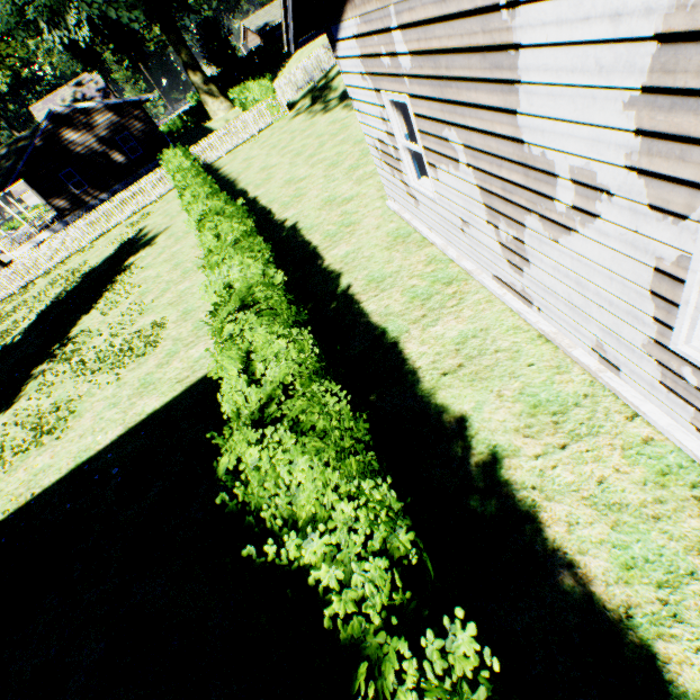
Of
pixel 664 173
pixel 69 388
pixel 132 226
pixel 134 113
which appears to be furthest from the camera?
pixel 134 113

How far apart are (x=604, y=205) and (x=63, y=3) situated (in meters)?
38.7

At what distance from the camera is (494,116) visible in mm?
3313

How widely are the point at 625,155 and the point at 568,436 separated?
8.66 ft

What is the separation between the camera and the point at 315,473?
2.71 metres

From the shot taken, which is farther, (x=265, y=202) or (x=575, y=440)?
(x=265, y=202)

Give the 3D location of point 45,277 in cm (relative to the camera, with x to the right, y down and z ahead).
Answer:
(-1822, -436, 2177)

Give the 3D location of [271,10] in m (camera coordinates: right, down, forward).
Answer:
(-12.15, -52.97, 55.67)

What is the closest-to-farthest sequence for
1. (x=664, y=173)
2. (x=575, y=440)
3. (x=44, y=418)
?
(x=664, y=173), (x=575, y=440), (x=44, y=418)

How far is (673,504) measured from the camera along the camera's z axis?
304cm

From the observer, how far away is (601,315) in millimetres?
3415

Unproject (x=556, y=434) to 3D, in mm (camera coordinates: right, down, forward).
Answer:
(2190, 897, 3795)

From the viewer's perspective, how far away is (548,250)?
12.0 feet

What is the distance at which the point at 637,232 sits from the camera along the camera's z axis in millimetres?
2526

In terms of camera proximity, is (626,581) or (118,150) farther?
(118,150)

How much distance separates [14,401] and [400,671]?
13.6 metres

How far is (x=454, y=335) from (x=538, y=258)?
65.8 inches

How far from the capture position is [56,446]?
8094 millimetres

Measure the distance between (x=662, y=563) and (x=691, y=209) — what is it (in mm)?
2671

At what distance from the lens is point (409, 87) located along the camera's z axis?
4594 mm

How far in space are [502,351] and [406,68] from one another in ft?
12.3

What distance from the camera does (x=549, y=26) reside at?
7.57ft

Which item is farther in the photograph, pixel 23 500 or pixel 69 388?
pixel 69 388
